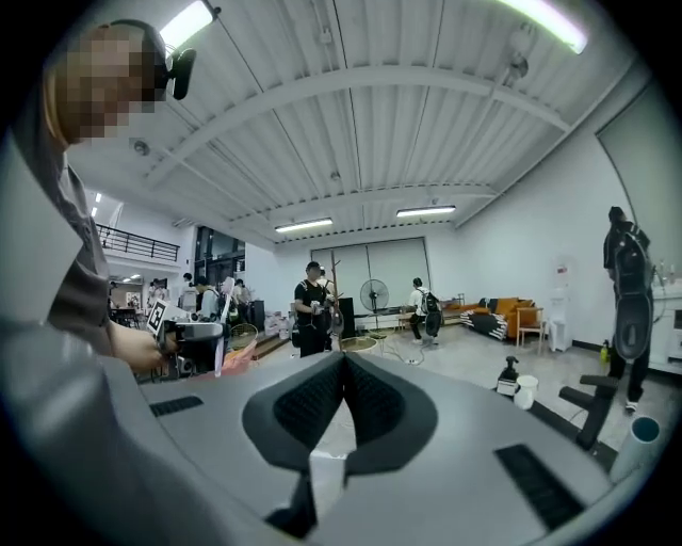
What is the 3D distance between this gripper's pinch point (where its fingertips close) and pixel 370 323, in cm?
439.8

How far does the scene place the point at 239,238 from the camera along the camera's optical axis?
354.4 cm

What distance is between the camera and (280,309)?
4784mm

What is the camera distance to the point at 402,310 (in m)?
4.390

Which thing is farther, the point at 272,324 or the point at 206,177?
the point at 272,324

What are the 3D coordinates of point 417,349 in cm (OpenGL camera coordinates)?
(135.4, -138.9, -270.0)

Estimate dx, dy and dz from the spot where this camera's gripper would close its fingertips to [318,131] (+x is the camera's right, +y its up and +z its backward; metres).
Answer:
(-0.282, 1.622, -1.307)

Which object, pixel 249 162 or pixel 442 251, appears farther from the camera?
pixel 442 251

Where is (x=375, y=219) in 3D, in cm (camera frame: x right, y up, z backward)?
(78.8, 140.4, -391.0)

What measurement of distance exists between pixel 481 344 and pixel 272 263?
18.682ft

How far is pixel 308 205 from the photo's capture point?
2.806 metres

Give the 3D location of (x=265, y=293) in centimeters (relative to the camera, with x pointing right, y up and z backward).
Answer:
(-254.8, -62.0, -490.6)

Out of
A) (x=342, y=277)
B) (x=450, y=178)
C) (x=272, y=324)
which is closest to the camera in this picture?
(x=450, y=178)

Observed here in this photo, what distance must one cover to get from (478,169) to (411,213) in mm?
1435

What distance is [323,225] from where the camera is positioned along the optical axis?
4.052m

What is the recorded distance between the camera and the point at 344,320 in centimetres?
392.5

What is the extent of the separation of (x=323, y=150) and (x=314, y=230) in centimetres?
270.1

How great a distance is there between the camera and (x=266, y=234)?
406.7 centimetres

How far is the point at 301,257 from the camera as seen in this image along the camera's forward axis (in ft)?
15.846

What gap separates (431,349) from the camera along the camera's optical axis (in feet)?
8.432

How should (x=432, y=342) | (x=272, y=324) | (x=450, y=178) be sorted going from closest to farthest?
(x=450, y=178) → (x=432, y=342) → (x=272, y=324)

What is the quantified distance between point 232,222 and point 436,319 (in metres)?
4.517

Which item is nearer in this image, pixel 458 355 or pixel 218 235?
pixel 458 355

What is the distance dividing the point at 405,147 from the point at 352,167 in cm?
77.9

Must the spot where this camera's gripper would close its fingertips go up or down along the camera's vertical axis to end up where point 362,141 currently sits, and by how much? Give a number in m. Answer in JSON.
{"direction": "up", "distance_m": 1.648}

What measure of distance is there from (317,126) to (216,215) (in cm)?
268.1

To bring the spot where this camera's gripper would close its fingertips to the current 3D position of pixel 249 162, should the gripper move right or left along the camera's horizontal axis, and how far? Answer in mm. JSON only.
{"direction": "left", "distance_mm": 1213}
